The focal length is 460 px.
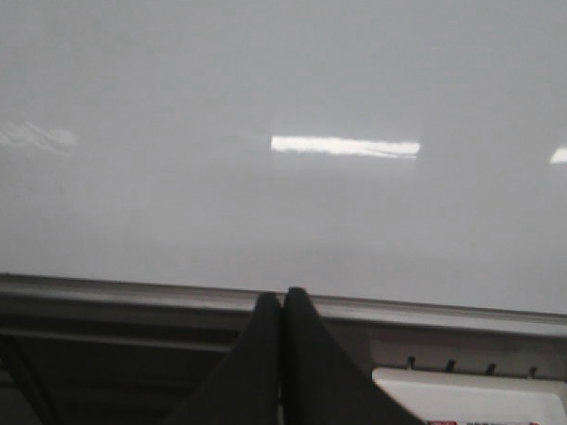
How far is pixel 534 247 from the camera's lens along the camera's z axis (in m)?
0.35

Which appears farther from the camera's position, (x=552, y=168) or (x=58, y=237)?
(x=58, y=237)

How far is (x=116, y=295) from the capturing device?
1.296ft

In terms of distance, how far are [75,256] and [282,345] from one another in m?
0.35

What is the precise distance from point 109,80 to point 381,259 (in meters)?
0.26

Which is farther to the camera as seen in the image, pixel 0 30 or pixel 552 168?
pixel 0 30

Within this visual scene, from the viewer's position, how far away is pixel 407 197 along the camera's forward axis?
357 mm

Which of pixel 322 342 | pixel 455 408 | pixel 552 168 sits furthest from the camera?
pixel 455 408

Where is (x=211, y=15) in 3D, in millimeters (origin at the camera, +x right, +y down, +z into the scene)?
(-56, -152, 352)

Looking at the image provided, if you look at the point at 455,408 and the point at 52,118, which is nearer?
the point at 52,118

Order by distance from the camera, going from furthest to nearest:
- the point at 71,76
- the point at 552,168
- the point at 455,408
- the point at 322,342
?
the point at 455,408
the point at 71,76
the point at 552,168
the point at 322,342

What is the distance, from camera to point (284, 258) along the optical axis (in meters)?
0.38

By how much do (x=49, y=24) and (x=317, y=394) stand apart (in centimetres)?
40.5

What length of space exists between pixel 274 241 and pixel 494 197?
6.84 inches

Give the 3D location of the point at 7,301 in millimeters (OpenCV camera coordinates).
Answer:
(-248, 80, 419)

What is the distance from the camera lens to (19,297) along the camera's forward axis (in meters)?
0.41

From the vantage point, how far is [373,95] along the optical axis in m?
0.34

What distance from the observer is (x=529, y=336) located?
369 mm

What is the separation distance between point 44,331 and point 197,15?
36.6cm

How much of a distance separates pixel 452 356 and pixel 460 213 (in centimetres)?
17.7

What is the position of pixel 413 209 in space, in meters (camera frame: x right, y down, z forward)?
(0.102, -0.003, 0.359)

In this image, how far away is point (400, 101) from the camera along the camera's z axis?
13.53 inches

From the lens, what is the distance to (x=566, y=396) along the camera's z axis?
1.537ft
